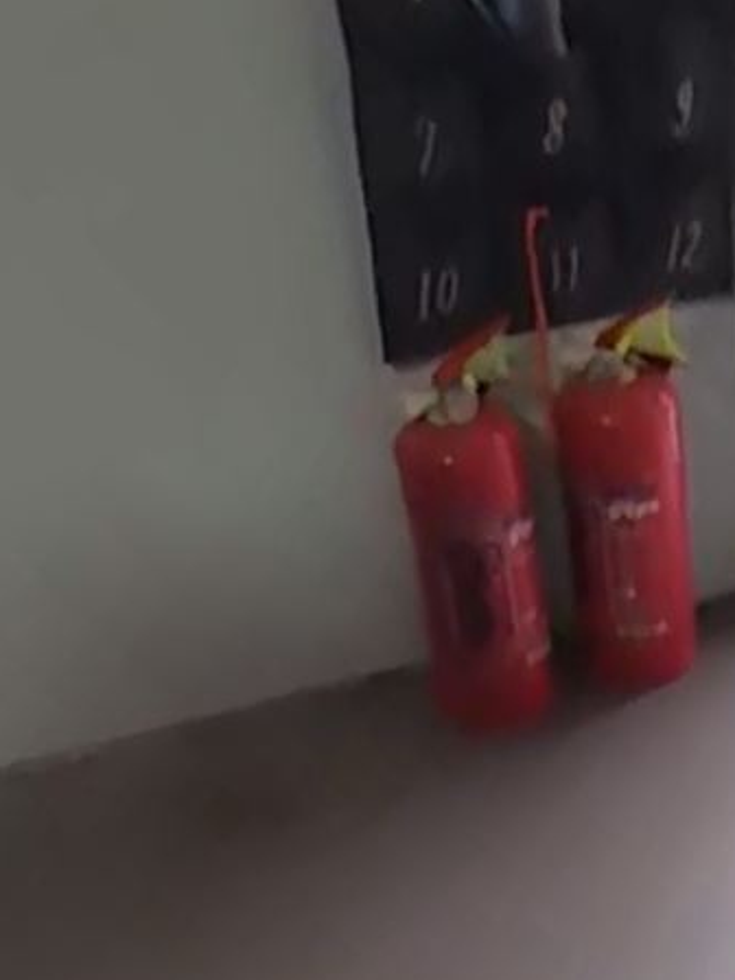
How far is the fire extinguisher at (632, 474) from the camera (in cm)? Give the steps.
Edges: (614, 321), (637, 689)
True size ≈ 38.1 cm
Size in pixels = √((637 - 614)² + (689 - 321)²) = 369 px
Focal length ≈ 1520 px
Distance from the camera = focal length · true size / size in pixels = 1520 · 38.1 / 369 = 156.9 cm
